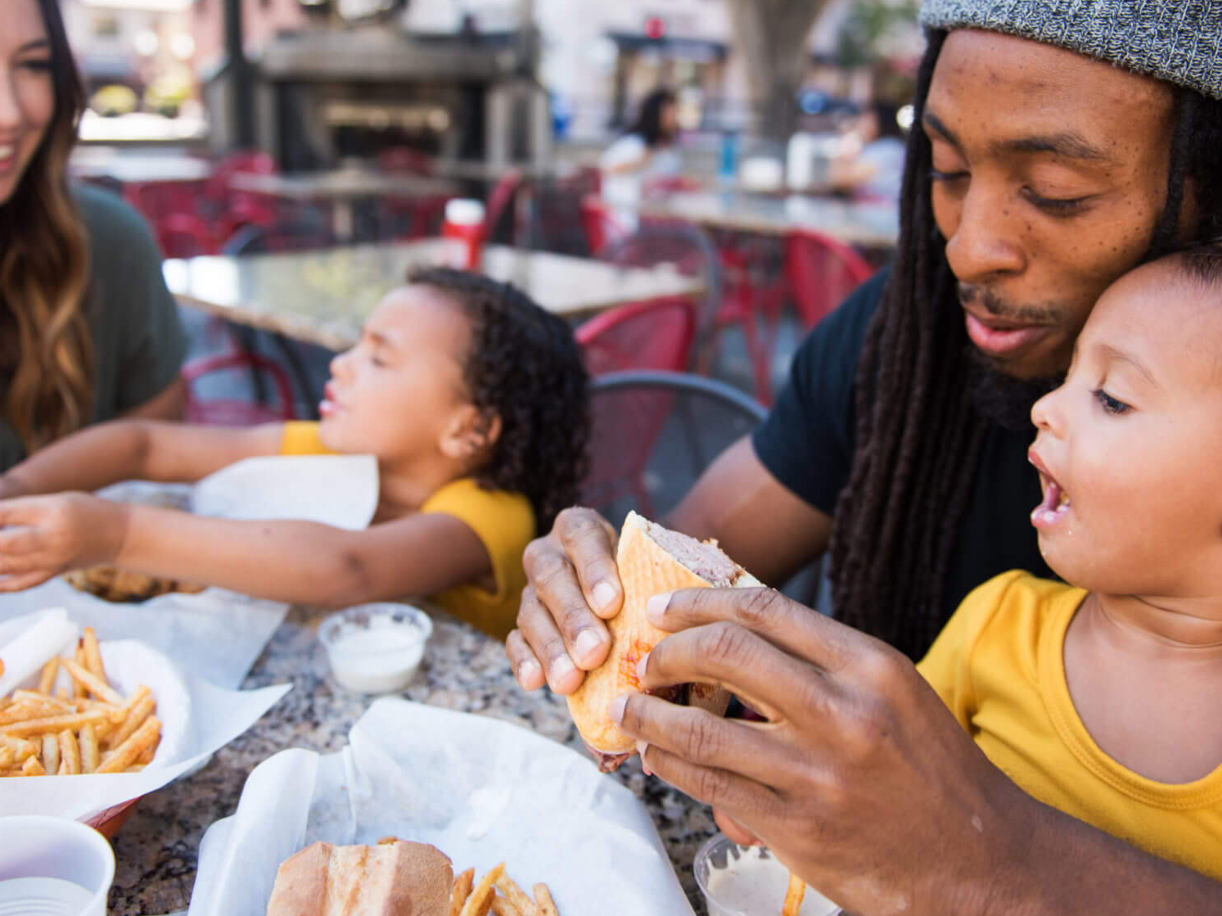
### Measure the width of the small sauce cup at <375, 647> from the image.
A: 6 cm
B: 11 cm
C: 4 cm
A

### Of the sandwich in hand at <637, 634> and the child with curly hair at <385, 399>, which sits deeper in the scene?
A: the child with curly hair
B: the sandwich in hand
A

